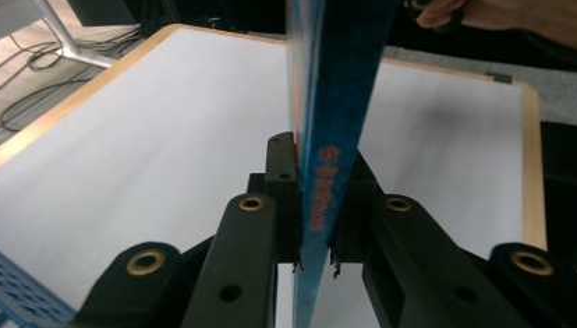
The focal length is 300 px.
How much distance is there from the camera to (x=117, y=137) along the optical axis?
0.347m

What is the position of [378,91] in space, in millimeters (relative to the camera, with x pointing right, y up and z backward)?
(108, 87, -363)

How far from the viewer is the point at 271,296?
51 millimetres

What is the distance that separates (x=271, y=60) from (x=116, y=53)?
66.04 inches

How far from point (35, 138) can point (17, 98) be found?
5.175 ft

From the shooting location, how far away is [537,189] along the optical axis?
0.864ft

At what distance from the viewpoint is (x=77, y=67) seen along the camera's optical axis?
164.6 cm

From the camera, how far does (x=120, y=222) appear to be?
0.906ft

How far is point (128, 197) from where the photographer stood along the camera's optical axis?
11.52 inches

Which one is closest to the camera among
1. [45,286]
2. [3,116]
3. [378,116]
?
[45,286]

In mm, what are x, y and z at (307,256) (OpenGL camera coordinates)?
(6, -29, -96)

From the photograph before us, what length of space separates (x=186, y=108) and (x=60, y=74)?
1708mm

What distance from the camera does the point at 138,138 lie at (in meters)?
0.343

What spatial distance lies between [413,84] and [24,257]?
43.3cm

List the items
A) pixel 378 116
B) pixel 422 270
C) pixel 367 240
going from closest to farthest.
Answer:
pixel 422 270, pixel 367 240, pixel 378 116

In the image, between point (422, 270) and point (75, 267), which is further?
point (75, 267)

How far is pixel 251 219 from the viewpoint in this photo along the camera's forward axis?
0.232 feet

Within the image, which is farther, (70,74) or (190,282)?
(70,74)

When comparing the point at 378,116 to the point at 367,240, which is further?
the point at 378,116

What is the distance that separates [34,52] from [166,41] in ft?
6.255

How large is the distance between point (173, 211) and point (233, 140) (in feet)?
0.320

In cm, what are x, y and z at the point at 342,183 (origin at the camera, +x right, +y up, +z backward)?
(1.3, -0.5, -7.1)

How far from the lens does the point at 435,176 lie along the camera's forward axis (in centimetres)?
27.9
